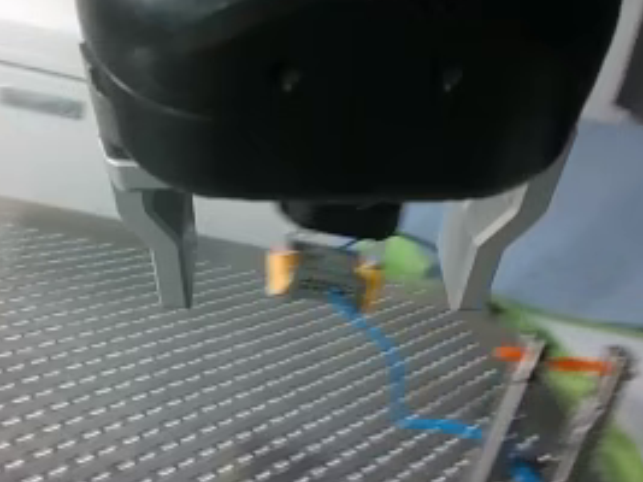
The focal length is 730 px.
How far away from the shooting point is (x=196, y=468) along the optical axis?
0.363m

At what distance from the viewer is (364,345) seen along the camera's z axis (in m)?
0.541

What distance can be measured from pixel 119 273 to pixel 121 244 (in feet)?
0.193

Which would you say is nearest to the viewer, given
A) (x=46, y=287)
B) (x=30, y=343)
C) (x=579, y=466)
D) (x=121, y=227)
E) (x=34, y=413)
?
(x=579, y=466)

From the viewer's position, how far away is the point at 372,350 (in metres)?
0.536

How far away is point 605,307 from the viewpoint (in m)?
0.767

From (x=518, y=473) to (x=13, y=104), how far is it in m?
0.999

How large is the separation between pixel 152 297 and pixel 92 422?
0.160 metres

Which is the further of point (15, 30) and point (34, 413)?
point (15, 30)

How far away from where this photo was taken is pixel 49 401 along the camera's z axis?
1.254ft

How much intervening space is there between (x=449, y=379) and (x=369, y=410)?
0.091 meters

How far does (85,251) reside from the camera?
22.43 inches

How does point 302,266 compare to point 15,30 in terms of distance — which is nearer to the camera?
point 302,266

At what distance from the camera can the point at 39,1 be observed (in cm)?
109.5

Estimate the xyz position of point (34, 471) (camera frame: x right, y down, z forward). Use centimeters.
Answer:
(-13.3, 10.7, 33.1)

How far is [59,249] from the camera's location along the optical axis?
56.1 centimetres

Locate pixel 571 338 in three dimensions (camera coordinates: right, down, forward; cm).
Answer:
(22.3, 8.7, 67.3)

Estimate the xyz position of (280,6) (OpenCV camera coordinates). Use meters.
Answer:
(-0.004, -0.024, 0.076)

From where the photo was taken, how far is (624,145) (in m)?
1.097

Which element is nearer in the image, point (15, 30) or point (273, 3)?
point (273, 3)

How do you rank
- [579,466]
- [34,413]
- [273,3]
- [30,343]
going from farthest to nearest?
[30,343]
[34,413]
[579,466]
[273,3]

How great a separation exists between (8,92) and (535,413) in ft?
2.828

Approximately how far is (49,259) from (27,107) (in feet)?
1.924
